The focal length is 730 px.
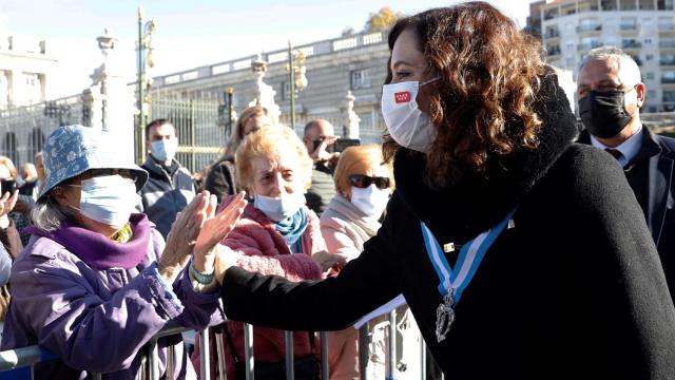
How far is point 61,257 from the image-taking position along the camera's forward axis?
253 cm

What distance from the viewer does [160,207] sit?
6586mm

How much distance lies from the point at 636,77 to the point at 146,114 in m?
18.8

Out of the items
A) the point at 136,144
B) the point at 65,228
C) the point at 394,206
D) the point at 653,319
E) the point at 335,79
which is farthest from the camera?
the point at 335,79

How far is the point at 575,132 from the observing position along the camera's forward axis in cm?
186

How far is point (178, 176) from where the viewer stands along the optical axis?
7.17m

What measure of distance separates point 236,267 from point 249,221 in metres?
0.88

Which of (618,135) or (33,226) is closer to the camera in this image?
(33,226)

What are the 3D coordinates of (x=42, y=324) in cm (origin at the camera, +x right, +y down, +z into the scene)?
(-96, 44, 238)

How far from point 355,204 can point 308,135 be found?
115 inches

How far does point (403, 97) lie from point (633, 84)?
2270 millimetres

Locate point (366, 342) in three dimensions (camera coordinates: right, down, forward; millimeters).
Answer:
(133, 700, 3371)

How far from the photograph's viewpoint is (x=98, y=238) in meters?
2.61

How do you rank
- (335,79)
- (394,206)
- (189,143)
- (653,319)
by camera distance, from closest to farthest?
(653,319) < (394,206) < (189,143) < (335,79)

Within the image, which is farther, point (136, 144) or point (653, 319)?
point (136, 144)

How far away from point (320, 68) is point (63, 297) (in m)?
44.5

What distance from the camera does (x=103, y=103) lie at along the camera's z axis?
62.0 feet

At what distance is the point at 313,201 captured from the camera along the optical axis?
18.6 feet

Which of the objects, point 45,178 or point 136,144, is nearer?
point 45,178

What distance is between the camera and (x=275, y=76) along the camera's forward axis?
4750cm

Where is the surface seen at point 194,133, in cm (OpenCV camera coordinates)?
(-475, -188, 2442)

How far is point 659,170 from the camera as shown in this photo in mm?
3473

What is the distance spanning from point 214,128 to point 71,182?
80.3ft
